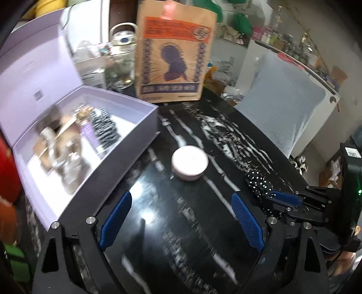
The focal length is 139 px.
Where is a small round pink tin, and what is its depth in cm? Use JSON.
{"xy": [190, 163], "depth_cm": 19.0}
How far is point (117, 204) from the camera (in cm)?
8.7
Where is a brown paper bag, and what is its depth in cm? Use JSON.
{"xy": [174, 57], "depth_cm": 23.0}
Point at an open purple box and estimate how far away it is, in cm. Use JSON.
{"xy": [127, 144], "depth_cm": 16.7}
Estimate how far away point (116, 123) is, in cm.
24.6
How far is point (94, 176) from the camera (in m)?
0.127
